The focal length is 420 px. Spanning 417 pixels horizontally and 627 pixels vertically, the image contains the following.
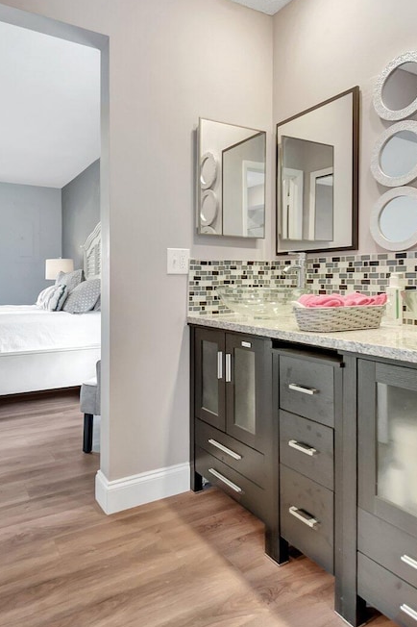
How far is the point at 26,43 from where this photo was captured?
2.61 m

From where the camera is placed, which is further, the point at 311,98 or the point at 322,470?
the point at 311,98

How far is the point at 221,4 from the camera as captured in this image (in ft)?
6.82

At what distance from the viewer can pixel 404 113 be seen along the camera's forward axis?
1.68 meters

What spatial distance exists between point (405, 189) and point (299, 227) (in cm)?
56

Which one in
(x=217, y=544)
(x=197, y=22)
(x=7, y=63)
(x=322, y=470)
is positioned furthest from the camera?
(x=7, y=63)

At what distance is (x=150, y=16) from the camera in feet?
6.14

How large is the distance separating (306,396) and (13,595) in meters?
1.18

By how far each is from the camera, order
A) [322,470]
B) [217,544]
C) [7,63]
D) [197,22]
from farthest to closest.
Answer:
[7,63]
[197,22]
[217,544]
[322,470]

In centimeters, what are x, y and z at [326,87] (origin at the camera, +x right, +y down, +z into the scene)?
(56, -109, 199)

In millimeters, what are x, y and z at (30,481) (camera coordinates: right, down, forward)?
(-953, 890, 2189)

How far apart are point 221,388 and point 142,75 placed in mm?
1488

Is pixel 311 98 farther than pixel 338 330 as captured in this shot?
Yes

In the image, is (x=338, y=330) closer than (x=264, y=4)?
Yes

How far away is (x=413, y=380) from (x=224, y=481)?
3.42 ft

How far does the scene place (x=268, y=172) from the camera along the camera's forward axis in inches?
90.1

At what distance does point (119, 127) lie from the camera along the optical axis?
182 centimetres

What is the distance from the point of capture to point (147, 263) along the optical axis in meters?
1.94

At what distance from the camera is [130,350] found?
6.31 feet

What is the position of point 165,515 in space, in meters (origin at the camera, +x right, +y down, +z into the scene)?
(-0.20, 0.90, 1.90)

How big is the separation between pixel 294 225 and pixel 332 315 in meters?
0.87

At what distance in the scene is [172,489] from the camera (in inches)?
82.0

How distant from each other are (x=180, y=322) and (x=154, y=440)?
1.92 feet
